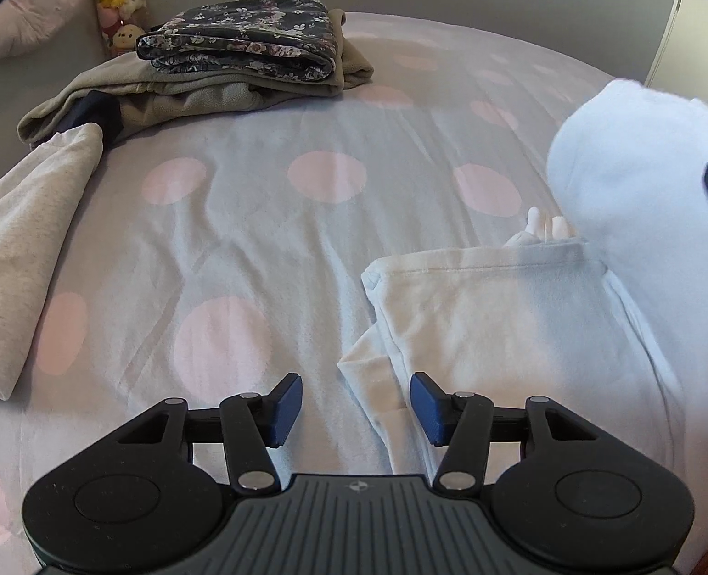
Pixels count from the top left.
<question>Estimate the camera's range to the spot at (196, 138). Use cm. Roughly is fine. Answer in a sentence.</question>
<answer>Looking through the camera, the spot at (196, 138) is about 32 centimetres away.</answer>
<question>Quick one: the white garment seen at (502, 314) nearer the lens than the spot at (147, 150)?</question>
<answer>Yep</answer>
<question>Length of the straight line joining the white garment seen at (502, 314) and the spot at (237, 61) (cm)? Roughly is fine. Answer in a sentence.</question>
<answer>A string stretched from the white garment seen at (502, 314) to the spot at (237, 61) would measure 35 centimetres.</answer>
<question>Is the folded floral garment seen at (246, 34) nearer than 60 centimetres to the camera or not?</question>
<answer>Yep</answer>
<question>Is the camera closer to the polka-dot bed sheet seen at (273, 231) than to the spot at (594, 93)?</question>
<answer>Yep</answer>
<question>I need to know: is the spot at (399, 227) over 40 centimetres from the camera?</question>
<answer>Nope</answer>
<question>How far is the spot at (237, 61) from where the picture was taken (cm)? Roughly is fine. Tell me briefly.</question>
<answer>The depth at the spot at (237, 61) is 29 centimetres.</answer>
